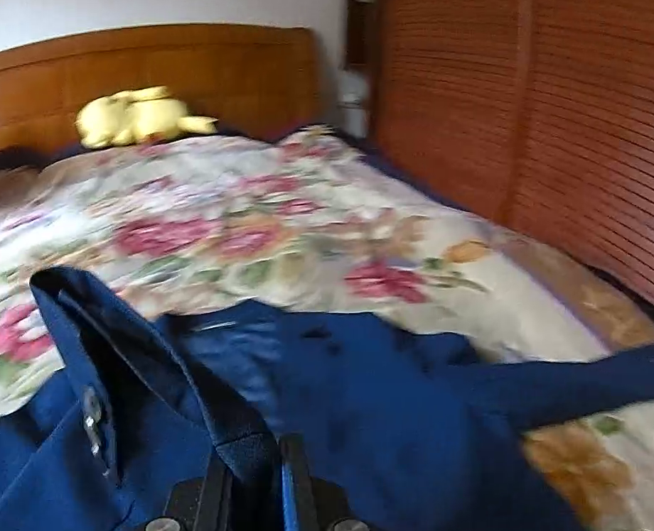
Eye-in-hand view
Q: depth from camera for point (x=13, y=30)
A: The camera is 1.142 metres from point (x=13, y=30).
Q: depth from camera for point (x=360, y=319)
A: The camera is 0.535 metres from point (x=360, y=319).
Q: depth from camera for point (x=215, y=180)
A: The camera is 1.176 metres from point (x=215, y=180).
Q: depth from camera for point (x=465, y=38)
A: The camera is 1.102 metres from point (x=465, y=38).
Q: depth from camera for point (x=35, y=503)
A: The camera is 0.237 metres from point (x=35, y=503).
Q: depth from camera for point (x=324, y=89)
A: The camera is 1.807 metres from point (x=324, y=89).
